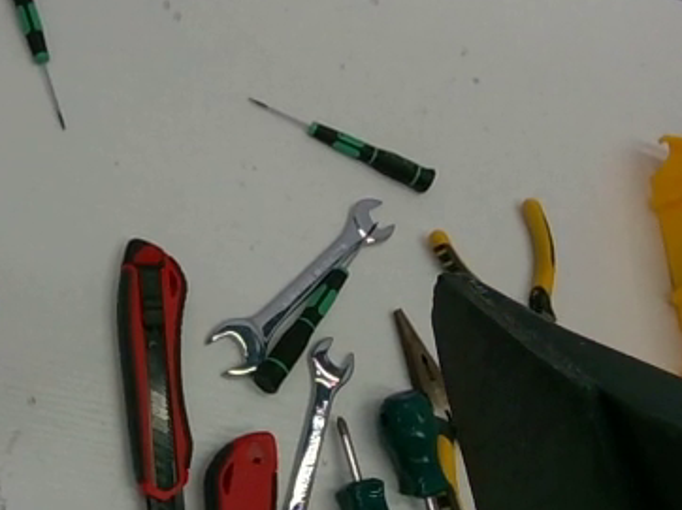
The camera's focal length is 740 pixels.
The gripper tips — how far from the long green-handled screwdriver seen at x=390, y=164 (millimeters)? 398 mm away.
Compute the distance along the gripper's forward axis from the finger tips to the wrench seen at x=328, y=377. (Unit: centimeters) About 12.4 cm along the axis.
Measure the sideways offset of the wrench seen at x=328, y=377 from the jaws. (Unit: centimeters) Close to 6.1 cm to the right.
